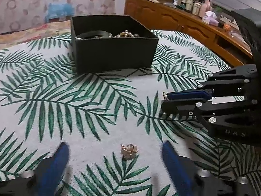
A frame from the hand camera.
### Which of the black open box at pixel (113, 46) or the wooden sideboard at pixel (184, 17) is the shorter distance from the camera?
black open box

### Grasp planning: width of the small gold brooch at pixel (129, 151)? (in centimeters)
1.7

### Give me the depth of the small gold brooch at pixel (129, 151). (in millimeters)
141

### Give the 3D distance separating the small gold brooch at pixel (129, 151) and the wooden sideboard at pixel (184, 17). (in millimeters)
1519

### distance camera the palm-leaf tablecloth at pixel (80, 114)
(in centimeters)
17.0

